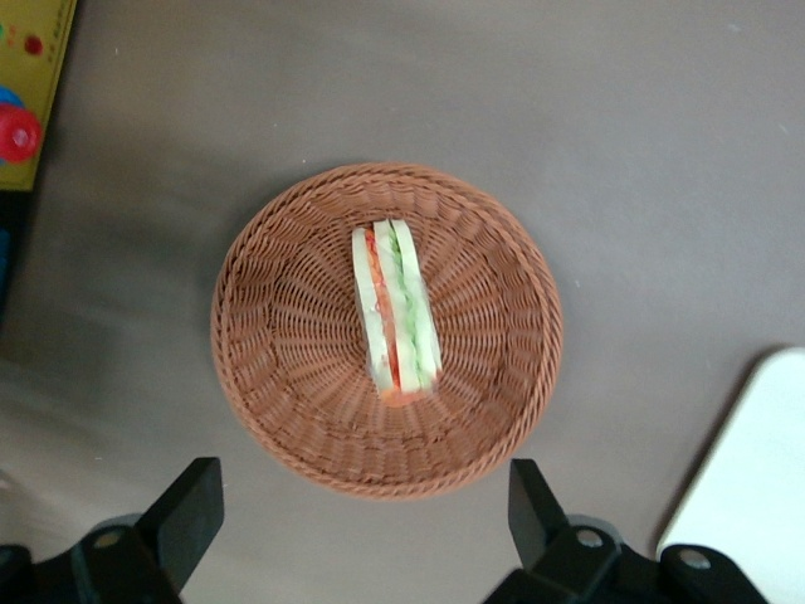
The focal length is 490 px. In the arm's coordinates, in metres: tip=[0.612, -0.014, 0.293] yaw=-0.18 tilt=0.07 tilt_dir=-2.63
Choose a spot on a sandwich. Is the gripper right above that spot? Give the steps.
Sandwich: pixel (396, 312)
Where the gripper would land: (403, 320)
Error right in the picture ≈ -0.005 m
Error up in the picture ≈ 0.004 m
Picture right, in the arm's axes = (cos(yaw), sin(yaw)) = (cos(-0.18), sin(-0.18)) = (0.984, -0.179)
Picture up, in the arm's axes = (-sin(yaw), cos(yaw)) = (0.179, 0.984)
Move = error right × picture right + error up × picture up = -0.005 × (0.984, -0.179) + 0.004 × (0.179, 0.984) = (-0.004, 0.005) m
New position = tip + move = (0.612, -0.014) + (-0.004, 0.005) = (0.608, -0.009) m
Length of the move = √((-0.004)² + 0.005²) = 0.006 m
Lined up (within 0.02 m)? 0.006 < 0.02, so yes
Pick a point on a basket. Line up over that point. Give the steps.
Basket: pixel (252, 376)
Where the gripper would land: (403, 320)
Error right in the picture ≈ -0.141 m
Error up in the picture ≈ -0.065 m
Picture right, in the arm's axes = (cos(yaw), sin(yaw)) = (cos(-0.18), sin(-0.18)) = (0.984, -0.179)
Picture up, in the arm's axes = (-sin(yaw), cos(yaw)) = (0.179, 0.984)
Move = error right × picture right + error up × picture up = -0.141 × (0.984, -0.179) + (-0.065) × (0.179, 0.984) = (-0.150, -0.039) m
New position = tip + move = (0.612, -0.014) + (-0.150, -0.039) = (0.462, -0.053) m
Length of the move = √((-0.150)² + (-0.039)²) = 0.155 m
Lined up already (within 0.02 m)? 0.155 ≥ 0.02, so no
